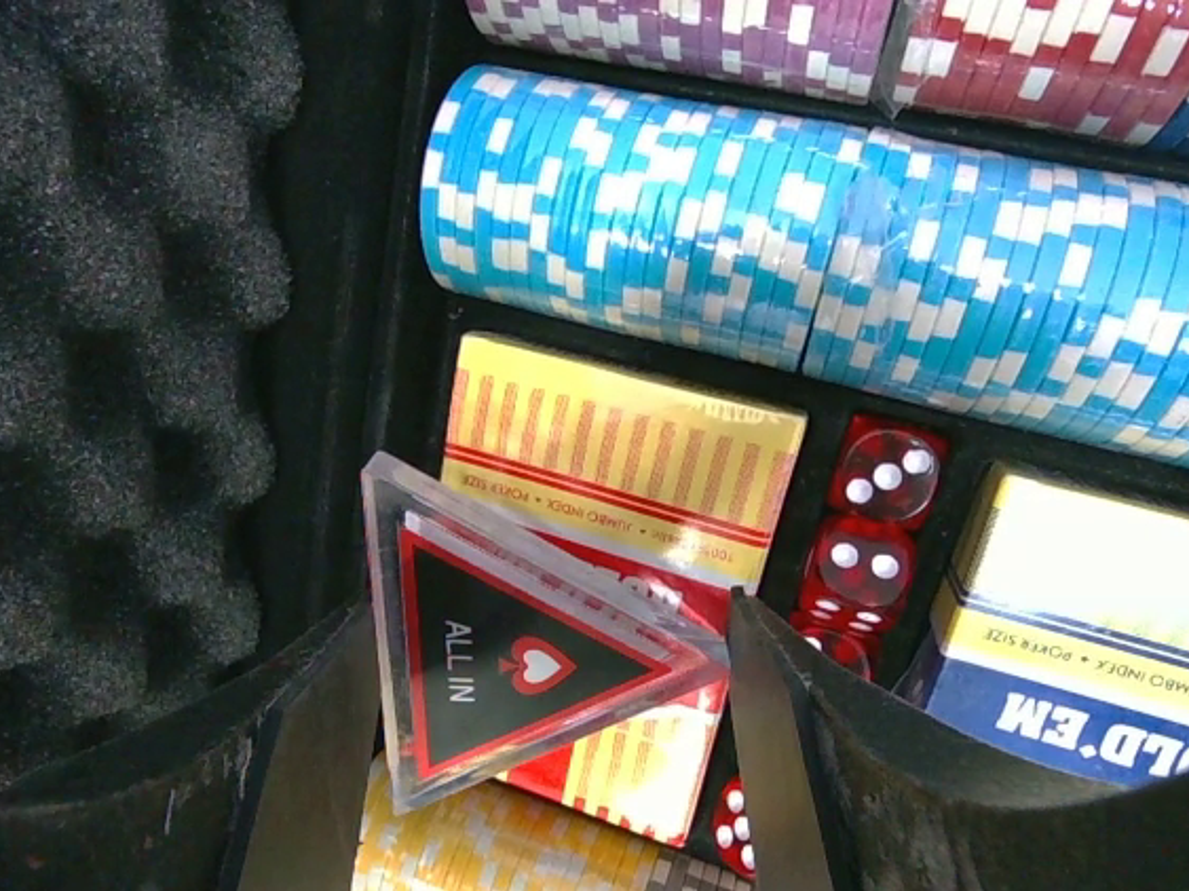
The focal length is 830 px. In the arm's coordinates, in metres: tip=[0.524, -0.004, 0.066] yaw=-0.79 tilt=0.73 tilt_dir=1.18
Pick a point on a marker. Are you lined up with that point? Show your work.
Marker: pixel (514, 672)
Where the gripper would land if lowered vertically: (558, 620)
Offset right in the picture ≈ -0.002 m
Offset up in the picture ≈ -0.005 m
Picture right, in the arm's axes = (cos(yaw), sin(yaw)) = (cos(-0.79), sin(-0.79)) = (0.704, -0.710)
Picture up, in the arm's axes = (-sin(yaw), cos(yaw)) = (0.710, 0.704)
Move = offset right × picture right + offset up × picture up = -0.002 × (0.704, -0.710) + (-0.005) × (0.710, 0.704) = (-0.005, -0.002) m
Goal = tip + move = (0.524, -0.004) + (-0.005, -0.002) = (0.519, -0.006) m
Length of the move = √((-0.005)² + (-0.002)²) = 0.005 m
Lined up (within 0.02 m)? 0.005 < 0.02, so yes
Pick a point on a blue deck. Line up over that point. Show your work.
Blue deck: pixel (1105, 602)
Where the gripper would land if lowered vertically: (558, 620)
Offset right in the picture ≈ 0.090 m
Offset up in the picture ≈ 0.007 m
Picture right, in the arm's axes = (cos(yaw), sin(yaw)) = (cos(-0.79), sin(-0.79)) = (0.704, -0.710)
Picture up, in the arm's axes = (-sin(yaw), cos(yaw)) = (0.710, 0.704)
Move = offset right × picture right + offset up × picture up = 0.090 × (0.704, -0.710) + 0.007 × (0.710, 0.704) = (0.068, -0.059) m
Goal = tip + move = (0.524, -0.004) + (0.068, -0.059) = (0.592, -0.063) m
Length of the move = √(0.068² + (-0.059)²) = 0.090 m
Already lined up (within 0.02 m)? 0.090 ≥ 0.02, so no
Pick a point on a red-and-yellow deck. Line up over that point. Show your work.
Red-and-yellow deck: pixel (619, 444)
Where the gripper would land if lowered vertically: (558, 620)
Offset right in the picture ≈ 0.008 m
Offset up in the picture ≈ 0.030 m
Picture right, in the arm's axes = (cos(yaw), sin(yaw)) = (cos(-0.79), sin(-0.79)) = (0.704, -0.710)
Picture up, in the arm's axes = (-sin(yaw), cos(yaw)) = (0.710, 0.704)
Move = offset right × picture right + offset up × picture up = 0.008 × (0.704, -0.710) + 0.030 × (0.710, 0.704) = (0.027, 0.015) m
Goal = tip + move = (0.524, -0.004) + (0.027, 0.015) = (0.551, 0.011) m
Length of the move = √(0.027² + 0.015²) = 0.031 m
Already lined up (within 0.02 m)? 0.031 ≥ 0.02, so no
